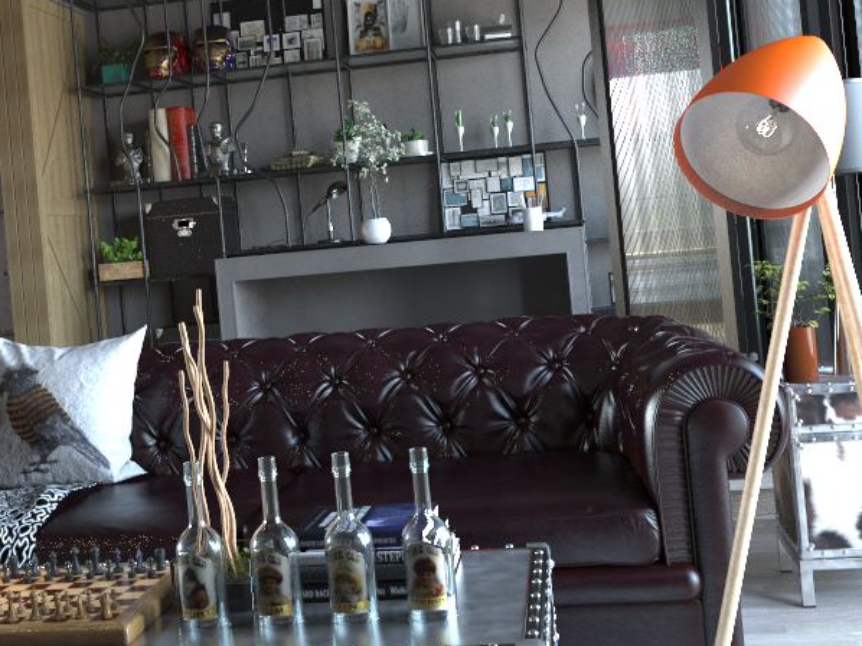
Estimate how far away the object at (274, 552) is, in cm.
222.3
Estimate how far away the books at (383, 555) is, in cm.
243.6
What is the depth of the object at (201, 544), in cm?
224.7
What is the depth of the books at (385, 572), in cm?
244.8
